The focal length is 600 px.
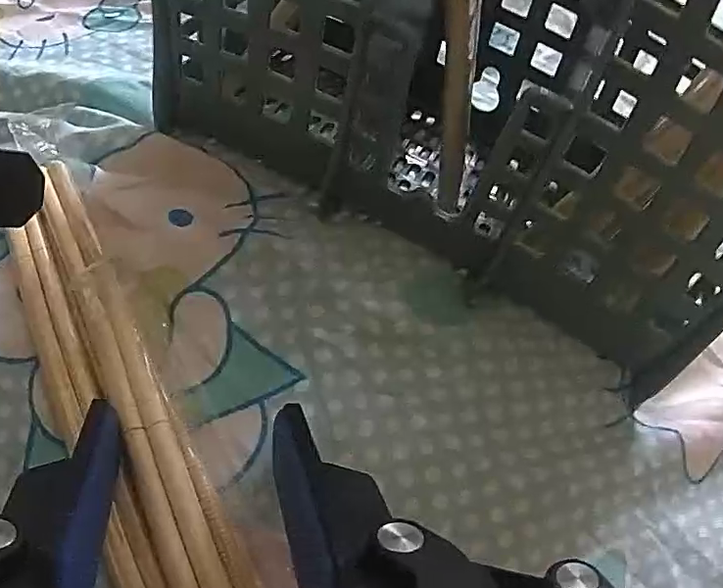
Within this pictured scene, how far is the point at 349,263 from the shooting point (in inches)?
6.32

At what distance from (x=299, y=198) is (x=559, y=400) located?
91mm

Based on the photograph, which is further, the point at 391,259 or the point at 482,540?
the point at 391,259

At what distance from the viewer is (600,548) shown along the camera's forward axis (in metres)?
0.13

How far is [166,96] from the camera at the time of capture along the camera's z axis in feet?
0.54

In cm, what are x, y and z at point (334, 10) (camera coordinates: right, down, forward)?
(-0.3, -6.3, 12.4)

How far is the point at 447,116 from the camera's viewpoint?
0.464ft

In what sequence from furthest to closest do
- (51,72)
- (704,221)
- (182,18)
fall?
(51,72) → (182,18) → (704,221)

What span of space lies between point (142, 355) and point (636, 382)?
5.20 inches

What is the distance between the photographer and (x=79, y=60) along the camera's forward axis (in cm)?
18.8

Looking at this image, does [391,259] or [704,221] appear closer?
[704,221]

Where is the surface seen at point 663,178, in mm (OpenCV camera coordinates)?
(66, -23, 116)

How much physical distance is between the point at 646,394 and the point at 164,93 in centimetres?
16.3

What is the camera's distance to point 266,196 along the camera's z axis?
16.6 centimetres

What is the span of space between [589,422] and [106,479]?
0.388 feet

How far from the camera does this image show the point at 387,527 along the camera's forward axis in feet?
0.28

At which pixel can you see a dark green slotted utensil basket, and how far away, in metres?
(525, 23), 0.163 metres

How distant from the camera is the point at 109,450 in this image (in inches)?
4.02

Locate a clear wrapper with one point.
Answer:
(143,405)
